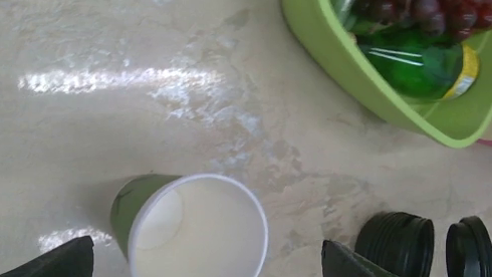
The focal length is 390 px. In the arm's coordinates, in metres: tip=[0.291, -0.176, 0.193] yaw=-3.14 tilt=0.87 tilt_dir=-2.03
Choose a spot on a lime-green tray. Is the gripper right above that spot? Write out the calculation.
Lime-green tray: at (311, 26)
Going straight down, the gripper lands at: (138, 209)
Offset right in the image ≈ 0.154 m
Offset up in the image ≈ 0.134 m
Image right, in the arm's axes = (cos(yaw), sin(yaw)) = (cos(-3.14), sin(-3.14)) = (-1.000, -0.002)
Image up, in the arm's axes = (-sin(yaw), cos(yaw)) = (0.002, -1.000)
Move = offset right × image right + offset up × image up = 0.154 × (-1.000, -0.002) + 0.134 × (0.002, -1.000) = (-0.154, -0.134) m
Goal = tip + move = (0.291, -0.176) + (-0.154, -0.134) = (0.137, -0.310) m
Distance to move = √((-0.154)² + (-0.134)²) = 0.204 m
Lined up (within 0.02 m)? 0.204 ≥ 0.02, so no
